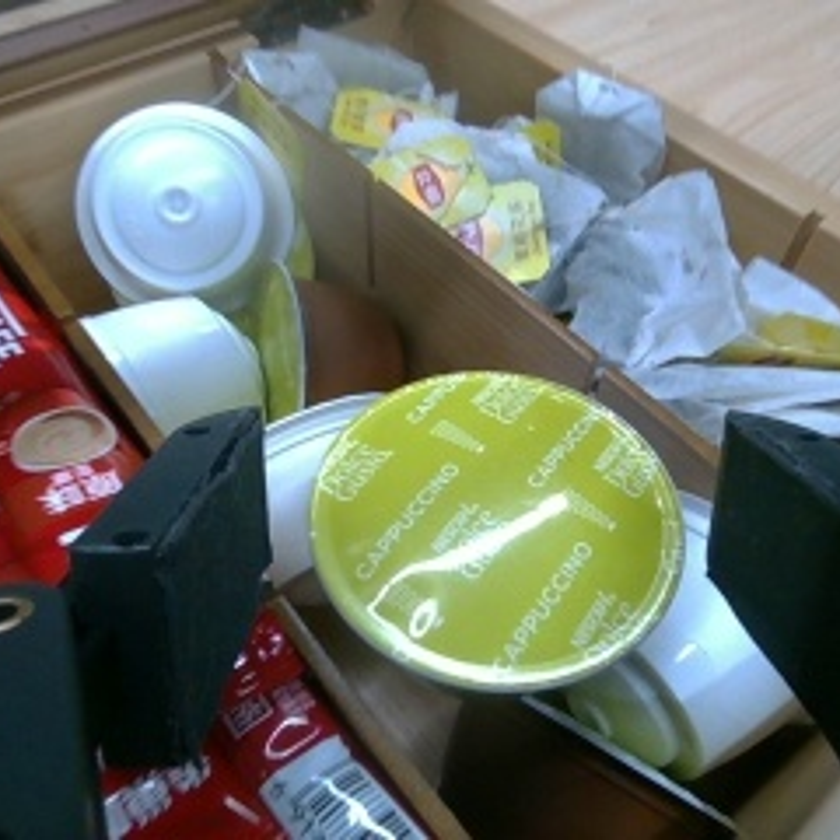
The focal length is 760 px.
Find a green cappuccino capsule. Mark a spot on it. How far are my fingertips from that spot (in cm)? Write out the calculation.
Where the fingertips would meet: at (481, 471), depth ~ 11.4 cm
Green cappuccino capsule: at (498, 526), depth ~ 10.5 cm
Ahead = object depth - fingertip depth = 10.5 - 11.4 = -0.9 cm
Right of the fingertips ~ 0.2 cm
Down from the fingertips ~ 0.7 cm
Distance = sqrt(ahead**2 + right**2 + down**2) = sqrt((-0.9)**2 + 0.2**2 + 0.7**2) = 1.2 cm
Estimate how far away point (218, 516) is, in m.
0.074
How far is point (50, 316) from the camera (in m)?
0.145
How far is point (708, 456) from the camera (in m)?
0.127
